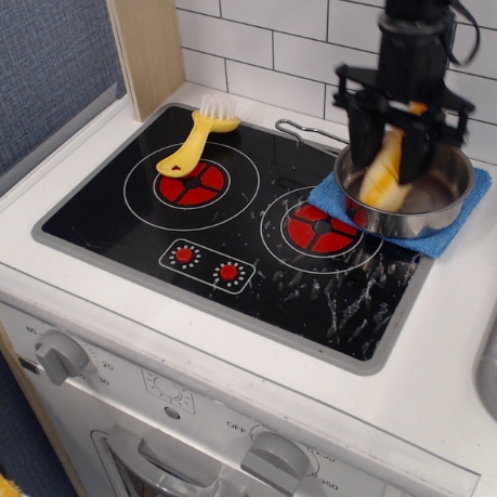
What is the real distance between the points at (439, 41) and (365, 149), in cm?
8.9
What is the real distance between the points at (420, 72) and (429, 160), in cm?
7.0
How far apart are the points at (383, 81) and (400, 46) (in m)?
0.03
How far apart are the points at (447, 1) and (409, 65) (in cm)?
4.2
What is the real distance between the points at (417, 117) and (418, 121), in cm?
1.2
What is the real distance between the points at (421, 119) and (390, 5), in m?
0.07
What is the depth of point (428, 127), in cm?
41.9
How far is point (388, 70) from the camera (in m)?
0.42
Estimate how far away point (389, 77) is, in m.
0.42
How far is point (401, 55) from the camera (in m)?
0.41
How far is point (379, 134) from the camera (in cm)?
47.3
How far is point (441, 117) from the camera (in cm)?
42.6
